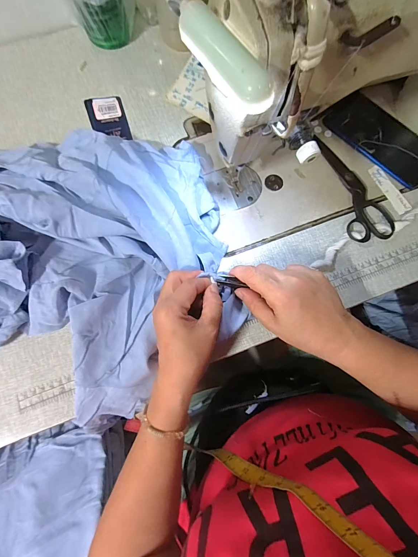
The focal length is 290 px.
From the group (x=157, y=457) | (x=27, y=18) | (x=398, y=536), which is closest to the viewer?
(x=398, y=536)

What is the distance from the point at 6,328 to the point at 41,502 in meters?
0.332

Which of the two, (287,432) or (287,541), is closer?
(287,541)

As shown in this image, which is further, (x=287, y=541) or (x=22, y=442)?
(x=22, y=442)

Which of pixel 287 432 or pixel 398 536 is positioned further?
pixel 287 432

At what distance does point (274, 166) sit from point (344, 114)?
0.405ft

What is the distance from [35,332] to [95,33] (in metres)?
0.417

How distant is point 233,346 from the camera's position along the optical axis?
1.114 feet

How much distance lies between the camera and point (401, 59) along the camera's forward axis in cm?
21.4

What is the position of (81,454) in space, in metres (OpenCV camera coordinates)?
(-0.216, 0.299, 0.489)

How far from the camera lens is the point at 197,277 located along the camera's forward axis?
12.08 inches

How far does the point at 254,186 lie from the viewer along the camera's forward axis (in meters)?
0.387

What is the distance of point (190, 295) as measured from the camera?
0.287 m

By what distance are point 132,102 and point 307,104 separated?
0.292m

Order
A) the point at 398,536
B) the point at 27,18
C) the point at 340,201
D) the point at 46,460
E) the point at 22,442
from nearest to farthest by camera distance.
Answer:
1. the point at 398,536
2. the point at 340,201
3. the point at 27,18
4. the point at 46,460
5. the point at 22,442

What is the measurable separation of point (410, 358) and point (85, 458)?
0.513 m

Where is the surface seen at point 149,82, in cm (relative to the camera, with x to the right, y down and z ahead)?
(-8.7, -28.5, 41.9)

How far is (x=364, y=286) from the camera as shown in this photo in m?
0.358

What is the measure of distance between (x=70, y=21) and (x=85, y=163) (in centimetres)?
26.8

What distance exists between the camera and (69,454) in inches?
19.02

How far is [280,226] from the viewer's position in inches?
14.69

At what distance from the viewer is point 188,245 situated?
1.075 ft

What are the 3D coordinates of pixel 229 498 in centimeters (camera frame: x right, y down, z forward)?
(1.9, 19.6, 25.5)
